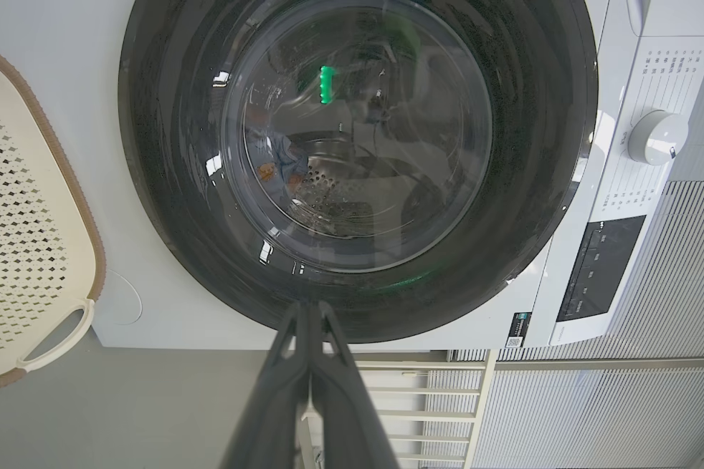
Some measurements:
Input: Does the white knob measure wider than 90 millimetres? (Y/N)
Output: N
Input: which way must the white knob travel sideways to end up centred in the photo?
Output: left
